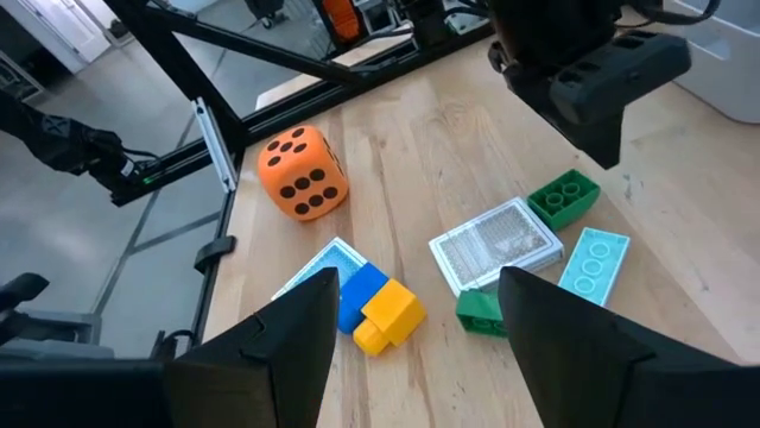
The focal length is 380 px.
Input: If the image were rotated 180 degrees, which side would the green brick near (563, 200) be on, left or right?
Output: left
Input: If a tool sits on the right side of the orange die near (302, 176) in the camera's view and pushes it sideways, will the orange die near (302, 176) move away from the gripper?
Output: yes
Input: After rotating the image 180 degrees, would the blue brick near (362, 285) be shown higher than the orange die near (302, 176)?
Output: yes
Input: Which direction in the camera image, right or left, would you advise sending the gripper so it ends up farther from the green brick near (563, 200)?
Output: left
Input: Treating the image as a 2D array with row 0 at the bottom, is the blue brick near (362, 285) in a higher-numbered row than the orange die near (302, 176)?
Output: no
